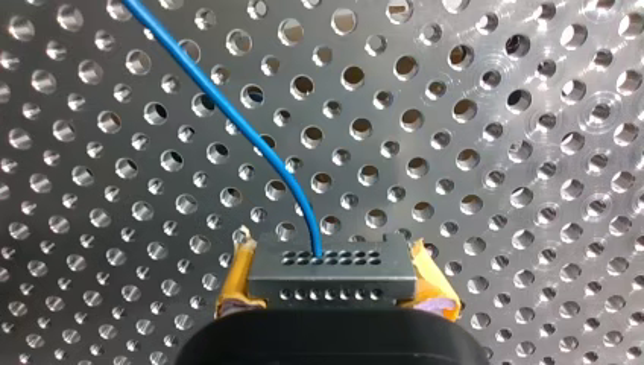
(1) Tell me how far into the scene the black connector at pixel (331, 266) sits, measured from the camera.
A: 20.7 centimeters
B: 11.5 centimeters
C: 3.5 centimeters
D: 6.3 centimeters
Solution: B
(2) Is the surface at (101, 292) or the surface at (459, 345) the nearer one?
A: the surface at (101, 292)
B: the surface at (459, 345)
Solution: B
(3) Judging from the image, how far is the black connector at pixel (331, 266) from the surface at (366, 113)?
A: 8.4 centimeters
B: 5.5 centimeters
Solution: A
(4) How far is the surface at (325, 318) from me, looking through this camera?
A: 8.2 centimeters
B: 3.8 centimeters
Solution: A
